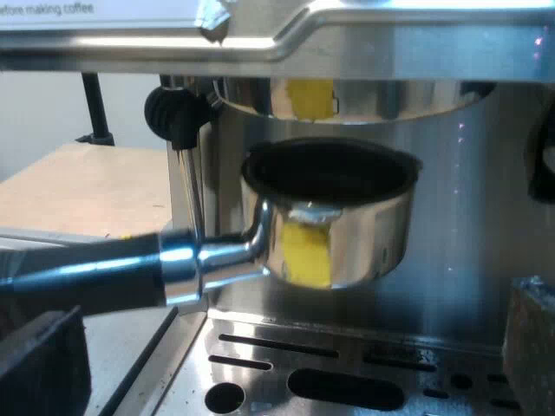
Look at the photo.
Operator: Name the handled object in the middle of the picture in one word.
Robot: Portafilter
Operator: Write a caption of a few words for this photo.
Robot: Lining up for an espresso
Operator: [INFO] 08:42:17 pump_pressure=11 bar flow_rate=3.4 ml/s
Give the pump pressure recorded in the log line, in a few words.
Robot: 11 bar
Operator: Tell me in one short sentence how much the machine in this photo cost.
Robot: I can't tell the machine's price from a photo.
Operator: From the camera, how far is the steam wand @ (192,191) in cm? No need to be exact. Spell it out.
Robot: twenty-seven centimetres
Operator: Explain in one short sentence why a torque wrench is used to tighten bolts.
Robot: It lets you tighten a bolt to a set torque, so it ends up neither too loose nor too tight.
